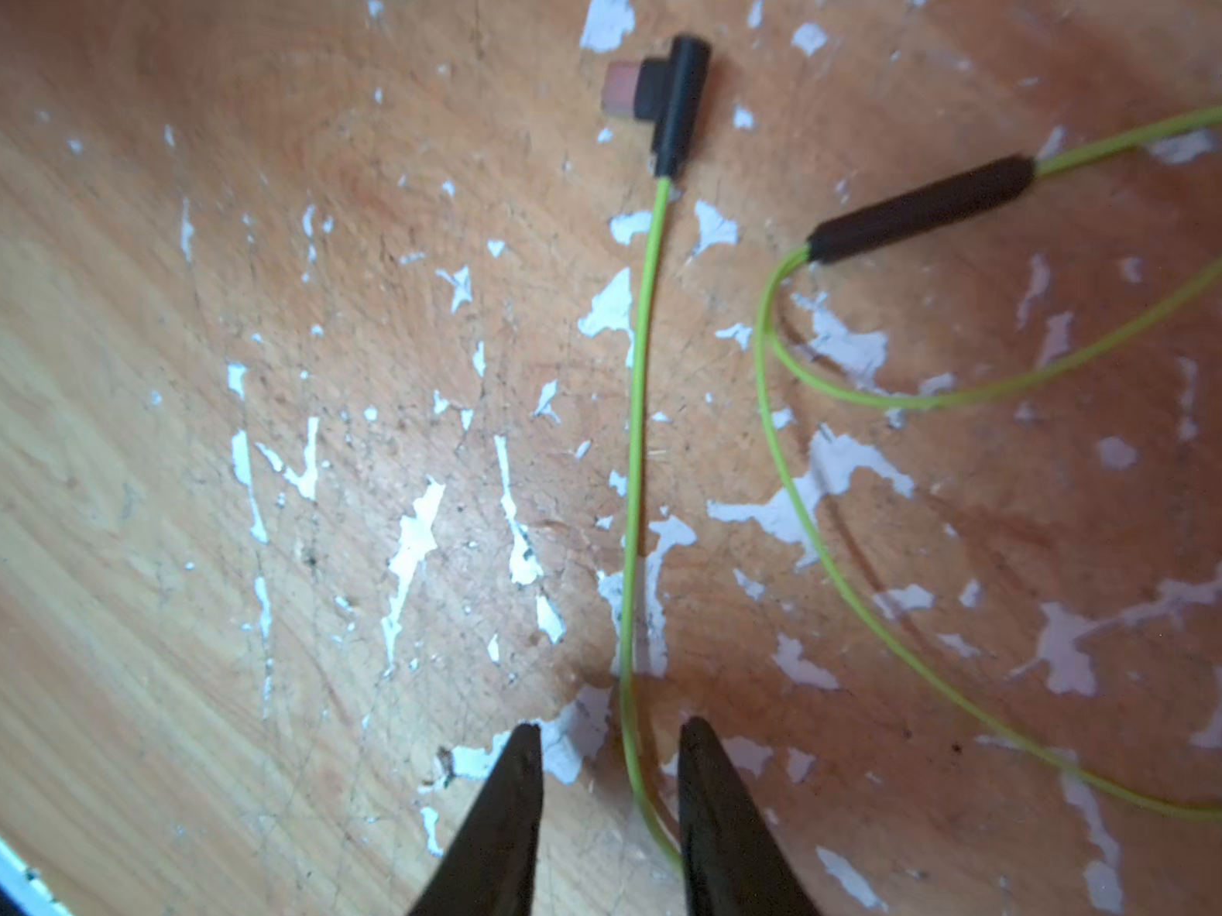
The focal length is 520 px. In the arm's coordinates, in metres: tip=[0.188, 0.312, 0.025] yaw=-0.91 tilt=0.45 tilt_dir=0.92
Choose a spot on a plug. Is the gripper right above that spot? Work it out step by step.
Plug: pixel (652, 91)
Where the gripper would land: (623, 723)
Offset right in the image ≈ 0.005 m
Offset up in the image ≈ 0.110 m
Image right, in the arm's axes = (cos(yaw), sin(yaw)) = (cos(-0.91), sin(-0.91)) = (0.614, -0.790)
Image up, in the arm's axes = (-sin(yaw), cos(yaw)) = (0.790, 0.614)
Move = offset right × image right + offset up × image up = 0.005 × (0.614, -0.790) + 0.110 × (0.790, 0.614) = (0.090, 0.064) m
Target = tip + move = (0.188, 0.312) + (0.090, 0.064) = (0.278, 0.376) m
Distance to move = √(0.090² + 0.064²) = 0.110 m
Lined up (within 0.02 m)? 0.110 ≥ 0.02, so no
